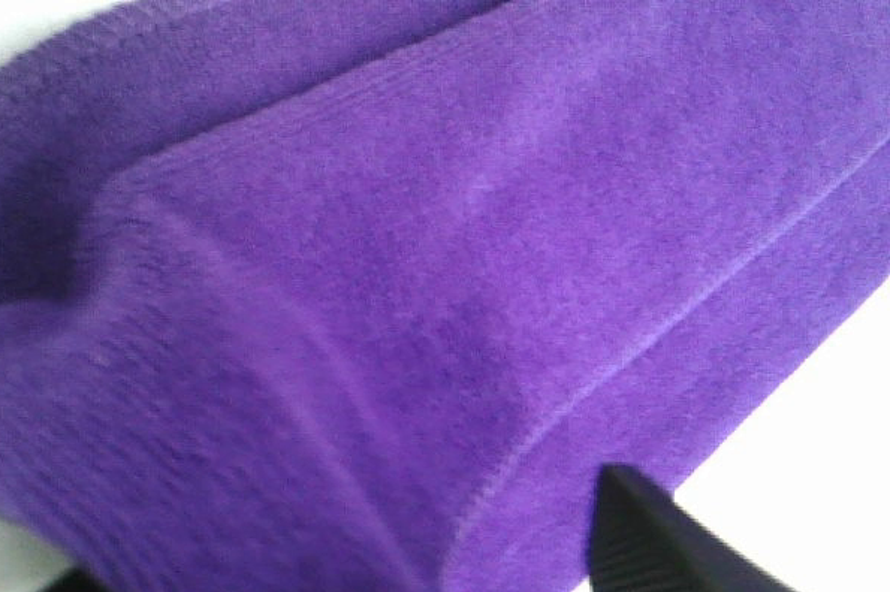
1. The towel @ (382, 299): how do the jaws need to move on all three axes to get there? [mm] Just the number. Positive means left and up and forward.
4, 34, 12
